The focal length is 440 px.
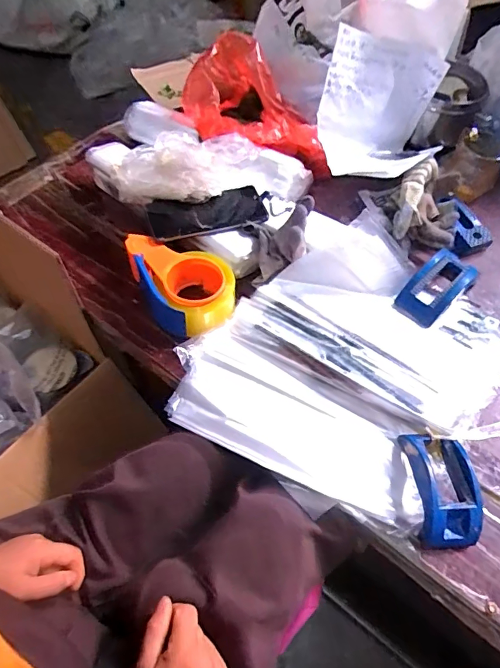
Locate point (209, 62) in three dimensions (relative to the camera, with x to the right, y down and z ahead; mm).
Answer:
(-63, -421, 750)

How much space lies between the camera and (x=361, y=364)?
53.7cm

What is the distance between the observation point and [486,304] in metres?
0.631

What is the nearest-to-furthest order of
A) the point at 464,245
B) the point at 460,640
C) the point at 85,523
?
the point at 85,523, the point at 464,245, the point at 460,640

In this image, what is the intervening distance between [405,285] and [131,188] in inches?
16.40

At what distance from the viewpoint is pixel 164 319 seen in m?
0.616

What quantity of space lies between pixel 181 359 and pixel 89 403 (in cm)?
22.8

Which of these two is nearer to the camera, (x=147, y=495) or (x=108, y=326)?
(x=147, y=495)

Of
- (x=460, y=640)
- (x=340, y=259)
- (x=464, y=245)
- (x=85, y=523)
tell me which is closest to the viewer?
(x=85, y=523)

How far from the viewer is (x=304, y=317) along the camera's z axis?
57.1 centimetres

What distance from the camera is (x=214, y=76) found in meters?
0.770

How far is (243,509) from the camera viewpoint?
47.2 cm

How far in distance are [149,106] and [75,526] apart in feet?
2.307

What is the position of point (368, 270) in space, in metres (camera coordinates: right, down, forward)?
(0.164, -0.084, 0.618)

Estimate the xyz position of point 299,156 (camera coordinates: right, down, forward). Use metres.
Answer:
(0.081, -0.278, 0.739)

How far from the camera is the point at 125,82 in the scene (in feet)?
8.287

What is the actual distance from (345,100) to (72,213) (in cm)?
47.8

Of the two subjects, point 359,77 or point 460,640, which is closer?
point 359,77

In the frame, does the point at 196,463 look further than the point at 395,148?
No

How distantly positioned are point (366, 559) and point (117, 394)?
0.714 m

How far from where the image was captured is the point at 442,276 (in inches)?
25.54

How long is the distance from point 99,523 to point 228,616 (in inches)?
7.44

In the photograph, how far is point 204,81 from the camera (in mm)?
764
